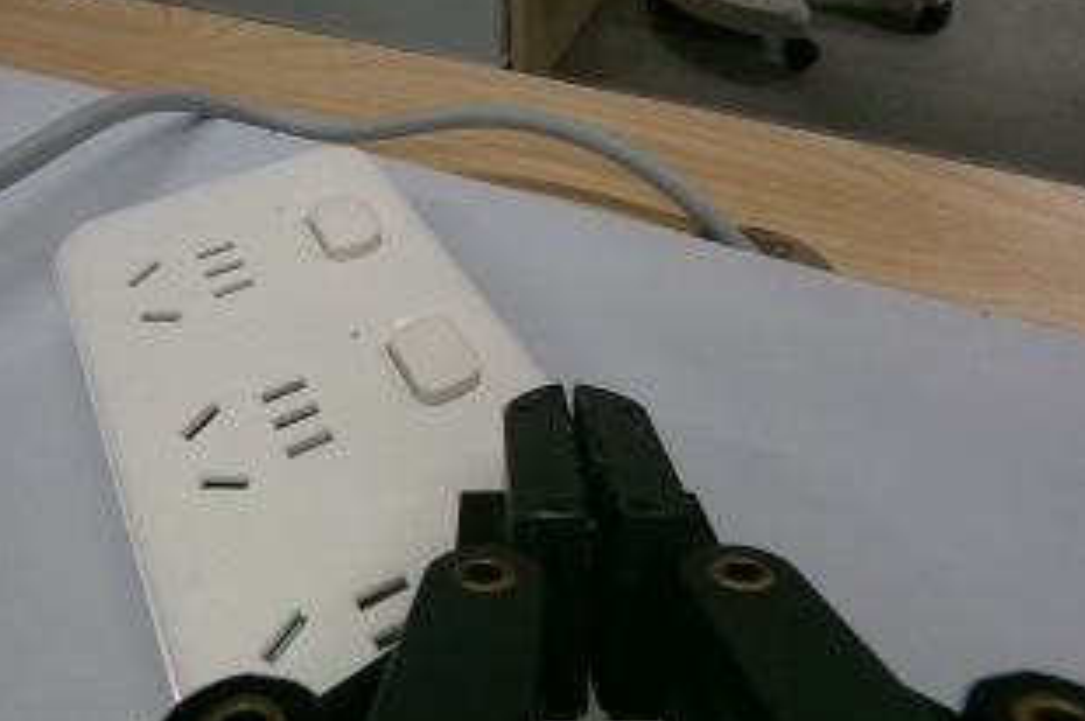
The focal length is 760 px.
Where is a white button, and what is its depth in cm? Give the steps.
Pixel: (432, 365)
Endpoints: (407, 376), (463, 339)
Size in the image = sqrt((463 - 407)^2 + (376 - 339)^2) = 67 px
Physical size ≈ 1.2 cm
Depth = focal length * physical size / size in the image = 760 * 1.2 / 67 = 13.6 cm
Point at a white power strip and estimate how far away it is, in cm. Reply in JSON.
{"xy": [292, 442], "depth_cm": 12.2}
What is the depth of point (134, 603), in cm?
13.6
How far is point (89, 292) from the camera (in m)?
0.146
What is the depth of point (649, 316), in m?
0.180
